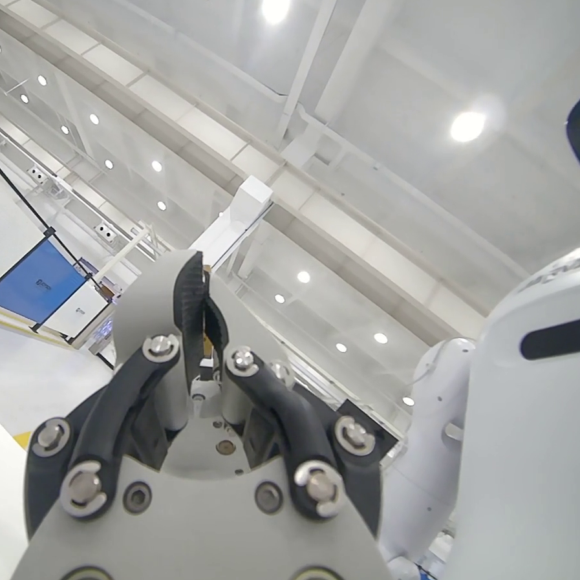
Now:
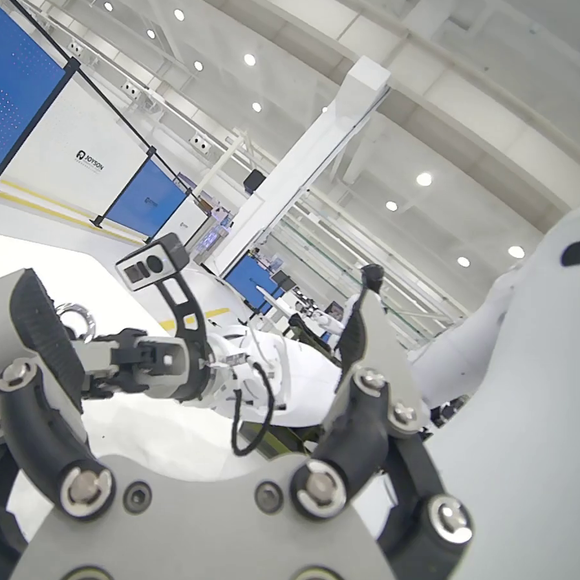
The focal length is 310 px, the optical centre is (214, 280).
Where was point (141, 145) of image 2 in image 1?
[39, 226]
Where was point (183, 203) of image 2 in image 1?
[81, 288]
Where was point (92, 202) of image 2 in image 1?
out of view
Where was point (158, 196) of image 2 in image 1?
[52, 278]
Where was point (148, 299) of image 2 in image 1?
[24, 399]
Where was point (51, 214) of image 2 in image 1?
out of view
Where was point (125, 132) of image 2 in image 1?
[22, 211]
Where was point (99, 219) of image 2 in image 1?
out of view
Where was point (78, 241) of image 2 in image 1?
out of view
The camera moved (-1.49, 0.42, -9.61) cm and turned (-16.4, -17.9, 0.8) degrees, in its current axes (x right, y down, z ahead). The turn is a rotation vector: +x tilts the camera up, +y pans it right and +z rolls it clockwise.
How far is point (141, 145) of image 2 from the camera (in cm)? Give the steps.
In image 1: (39, 226)
Lens distortion: small
With the camera's turn undone = (39, 226) rotated by (16.4, 17.9, -0.8) degrees = (140, 141)
Parallax in y = 141 - 145 = -4 px, too small to triangulate
Estimated depth: about 334.9 cm
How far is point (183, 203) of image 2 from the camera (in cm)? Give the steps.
In image 1: (81, 288)
Lens distortion: small
With the camera's turn undone = (81, 288) rotated by (16.4, 17.9, -0.8) degrees = (183, 201)
Parallax in y = 201 - 203 = -2 px, too small to triangulate
Estimated depth: about 494.6 cm
